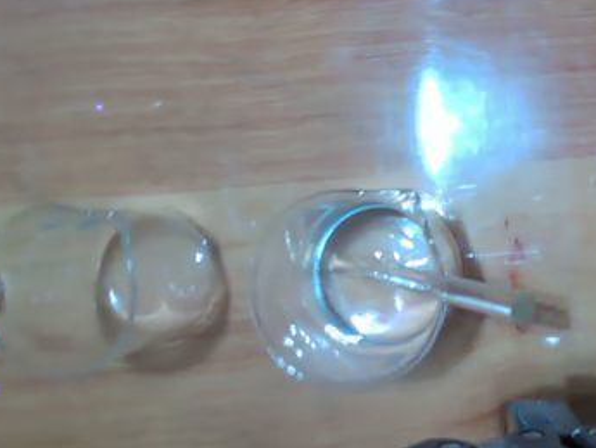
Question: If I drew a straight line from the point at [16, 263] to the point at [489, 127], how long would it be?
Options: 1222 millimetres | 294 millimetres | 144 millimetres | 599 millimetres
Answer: 294 millimetres

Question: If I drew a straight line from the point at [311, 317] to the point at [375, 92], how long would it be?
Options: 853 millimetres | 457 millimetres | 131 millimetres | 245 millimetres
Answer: 131 millimetres

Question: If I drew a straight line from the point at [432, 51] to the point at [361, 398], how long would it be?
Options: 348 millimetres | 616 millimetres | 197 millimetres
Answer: 197 millimetres

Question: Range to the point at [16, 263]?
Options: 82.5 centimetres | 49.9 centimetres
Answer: 49.9 centimetres

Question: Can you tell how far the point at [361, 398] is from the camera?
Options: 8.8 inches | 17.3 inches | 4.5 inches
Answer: 17.3 inches

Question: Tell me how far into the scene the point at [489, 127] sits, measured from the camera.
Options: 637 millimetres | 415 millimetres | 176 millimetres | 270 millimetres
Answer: 415 millimetres

